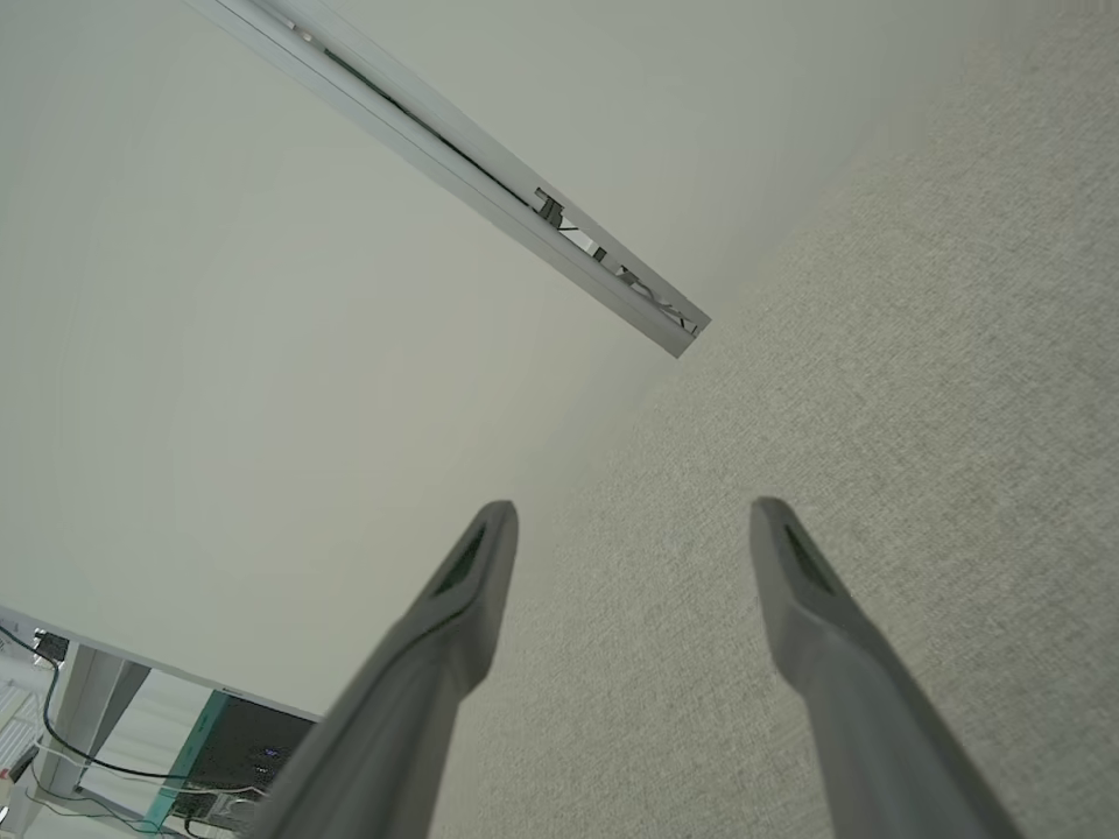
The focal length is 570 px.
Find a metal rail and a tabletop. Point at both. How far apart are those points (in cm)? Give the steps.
Metal rail: at (486, 187), depth ≈ 62.6 cm
Tabletop: at (1048, 409), depth ≈ 16.6 cm
Difference across the image ≈ 40.0 cm
Depth difference = 62.6 − 16.6 = 46.0 cm
Straight-line distance = √(difference across the image² + depth difference²) = √(40.0² + 46.0²) = 61.0 cm
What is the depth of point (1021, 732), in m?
0.134
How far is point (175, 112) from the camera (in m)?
0.562
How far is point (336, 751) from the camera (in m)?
0.061
